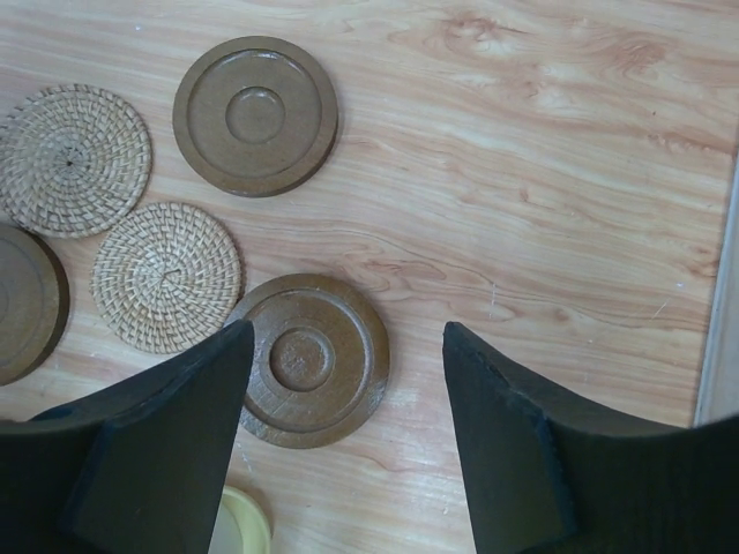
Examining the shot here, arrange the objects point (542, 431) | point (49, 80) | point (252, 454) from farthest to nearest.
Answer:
1. point (49, 80)
2. point (252, 454)
3. point (542, 431)

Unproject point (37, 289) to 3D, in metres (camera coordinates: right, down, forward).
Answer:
(-0.213, 0.010, 0.287)

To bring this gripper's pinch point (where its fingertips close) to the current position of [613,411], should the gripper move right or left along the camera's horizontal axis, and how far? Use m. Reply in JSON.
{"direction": "right", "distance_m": 0.050}

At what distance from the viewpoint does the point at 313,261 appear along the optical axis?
29.9 centimetres

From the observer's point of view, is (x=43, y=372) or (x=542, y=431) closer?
(x=542, y=431)

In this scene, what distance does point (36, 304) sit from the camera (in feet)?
0.94

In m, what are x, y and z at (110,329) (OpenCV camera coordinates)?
(-0.168, 0.037, 0.293)

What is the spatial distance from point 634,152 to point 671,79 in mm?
61

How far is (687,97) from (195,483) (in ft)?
1.24

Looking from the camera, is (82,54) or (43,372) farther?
(82,54)

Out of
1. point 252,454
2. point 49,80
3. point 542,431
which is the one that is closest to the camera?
point 542,431

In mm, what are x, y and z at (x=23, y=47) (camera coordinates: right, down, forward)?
(-237, -157, 309)

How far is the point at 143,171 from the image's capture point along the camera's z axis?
302mm

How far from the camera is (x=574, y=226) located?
30.1cm

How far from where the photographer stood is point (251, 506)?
0.879 feet

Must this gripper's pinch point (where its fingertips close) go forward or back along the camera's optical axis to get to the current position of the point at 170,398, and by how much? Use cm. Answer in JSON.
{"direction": "back", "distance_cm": 6.4}

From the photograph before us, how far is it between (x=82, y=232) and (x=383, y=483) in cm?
25.8

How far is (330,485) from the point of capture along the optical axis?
0.931 feet

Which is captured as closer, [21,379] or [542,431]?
[542,431]

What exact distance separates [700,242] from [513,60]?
17.8 cm

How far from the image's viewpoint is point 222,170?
29.6cm

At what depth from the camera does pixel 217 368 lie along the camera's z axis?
112 mm

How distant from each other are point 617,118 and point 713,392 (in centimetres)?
19.1

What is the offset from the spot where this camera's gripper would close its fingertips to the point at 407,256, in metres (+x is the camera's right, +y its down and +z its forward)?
(0.033, -0.031, 0.149)

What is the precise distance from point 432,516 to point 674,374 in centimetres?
18.3

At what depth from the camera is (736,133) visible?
0.31 m

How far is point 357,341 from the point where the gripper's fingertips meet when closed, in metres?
0.14
